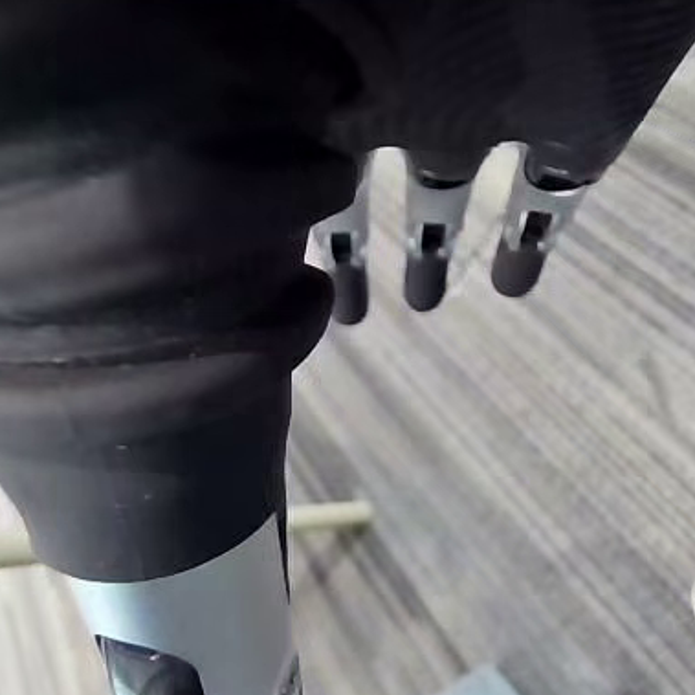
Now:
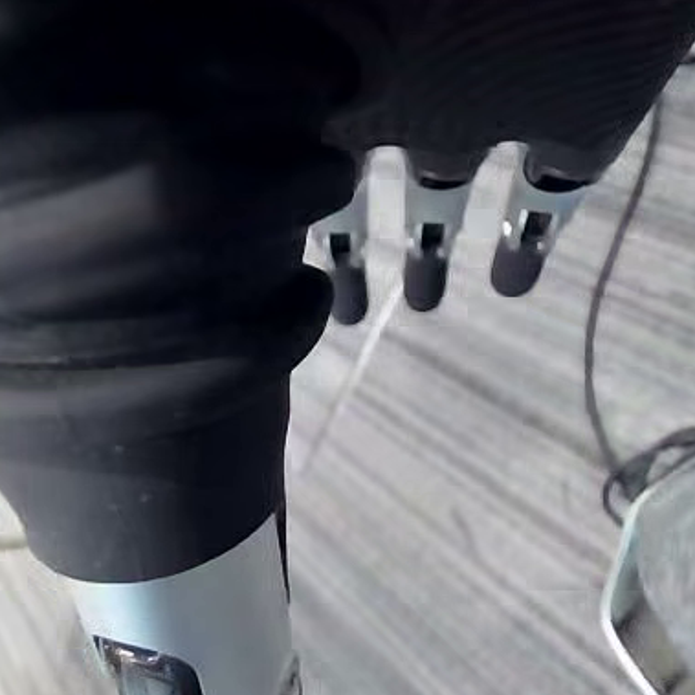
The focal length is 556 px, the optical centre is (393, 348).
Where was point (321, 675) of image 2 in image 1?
[430, 526]
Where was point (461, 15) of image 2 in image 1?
on the gripper
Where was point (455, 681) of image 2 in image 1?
[606, 559]
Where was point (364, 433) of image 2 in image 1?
hidden
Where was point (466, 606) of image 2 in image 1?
[641, 475]
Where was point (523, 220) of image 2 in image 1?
on the gripper
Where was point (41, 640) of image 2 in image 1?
hidden
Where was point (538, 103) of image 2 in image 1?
on the gripper
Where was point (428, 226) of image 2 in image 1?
on the gripper
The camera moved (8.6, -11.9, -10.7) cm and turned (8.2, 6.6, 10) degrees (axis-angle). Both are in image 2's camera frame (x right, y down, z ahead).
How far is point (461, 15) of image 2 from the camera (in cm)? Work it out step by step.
Match in image 1: it moves with the camera, so can't triangulate
Estimated depth ≈ 6.4 cm
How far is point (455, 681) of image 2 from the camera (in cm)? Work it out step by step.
Match in image 1: (606, 559)
Lens distortion: small
Corrected for the turn = (606, 559) rotated by (-8.2, -6.6, -10) degrees = (587, 608)
Shift in x = 587 - 455 = 132 px
Pixels from centre = 587 - 393 = 194 px
Depth = (focal length * move right - pixels from centre * move ahead) / shift = (556 * 8.6 - 194 * (-10.7)) / 132 = (4781.6 - (-2075.8)) / 132 = 6857.4 / 132 = 51.9 cm
